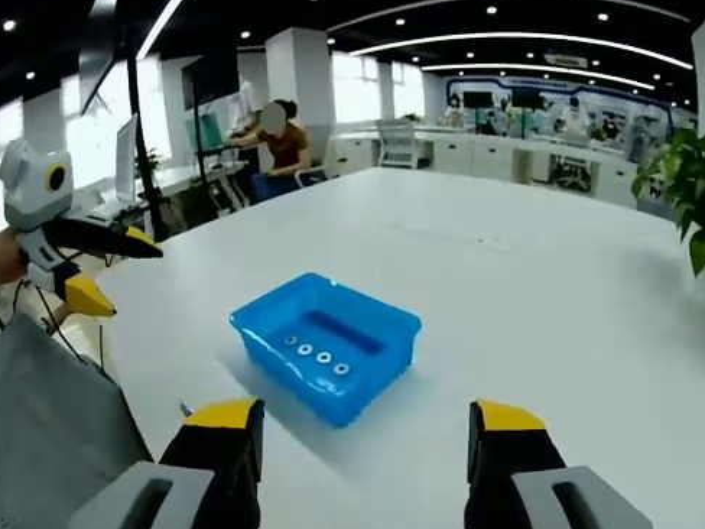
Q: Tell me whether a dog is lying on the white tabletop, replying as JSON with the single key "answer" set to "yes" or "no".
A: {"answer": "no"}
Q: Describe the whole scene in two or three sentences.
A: A large white table in a bright office holds a blue plastic bin with several small white rings inside. Black, grey and yellow gripper jaws reach in from the bottom edge, and another similar gripper is visible on the left. In the background, a person sits near a desk, with windows, ceiling lights and a leafy plant also in view.
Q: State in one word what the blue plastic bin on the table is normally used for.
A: Storage
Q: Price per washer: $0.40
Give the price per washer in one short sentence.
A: Each washer costs $0.40.
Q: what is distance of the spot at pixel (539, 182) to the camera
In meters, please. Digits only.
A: 3.54
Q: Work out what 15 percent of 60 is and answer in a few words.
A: It is 9.
